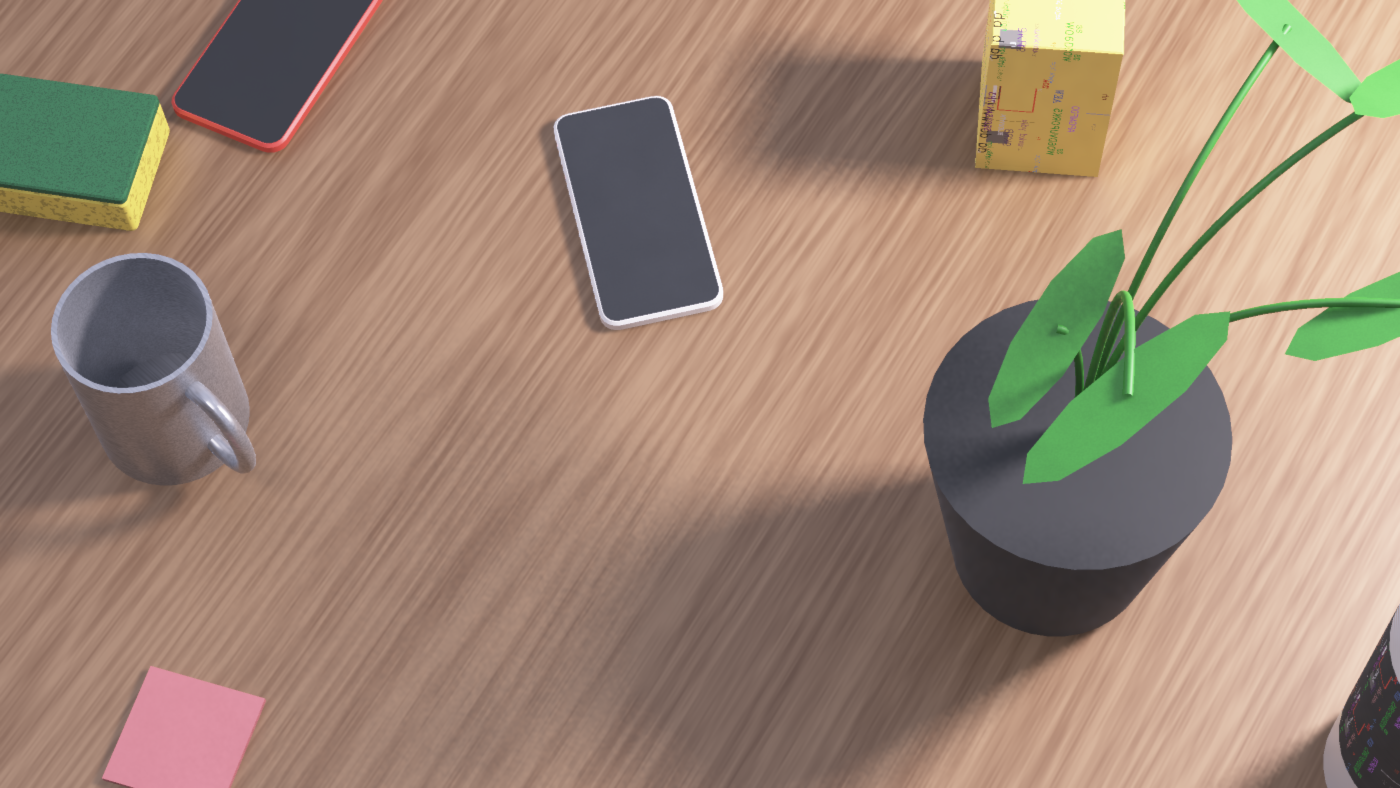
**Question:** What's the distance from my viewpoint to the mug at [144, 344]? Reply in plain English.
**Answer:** Measured from the camera, the mug at [144, 344] is 5 feet away.

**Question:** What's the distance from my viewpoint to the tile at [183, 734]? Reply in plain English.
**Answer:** Measured from the camera, the tile at [183, 734] is 4 feet away.

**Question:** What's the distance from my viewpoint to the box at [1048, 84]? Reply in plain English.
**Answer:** Measured from the camera, the box at [1048, 84] is 5 feet away.

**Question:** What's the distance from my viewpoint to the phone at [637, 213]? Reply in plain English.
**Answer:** Measured from the camera, the phone at [637, 213] is 5 feet away.

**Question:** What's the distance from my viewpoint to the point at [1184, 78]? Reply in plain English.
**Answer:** Measured from the camera, the point at [1184, 78] is 5 feet away.

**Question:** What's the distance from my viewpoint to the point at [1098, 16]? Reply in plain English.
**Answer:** Measured from the camera, the point at [1098, 16] is 4 feet away.

